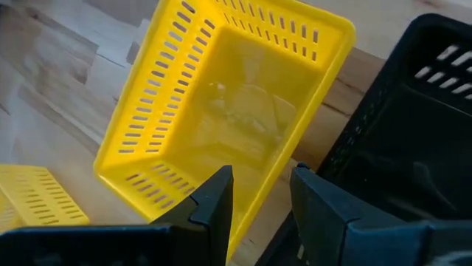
Could you work out the full three-part move from my fingertips to the yellow basket at pixel (236, 103)?
1.4 cm left, 1.1 cm up, 9.0 cm forward

Must the jaws be moved left so they line up with the black basket at pixel (413, 133)?
No

Distance the end effector must still advance to draw even with the black basket at pixel (413, 133)?
4.4 cm

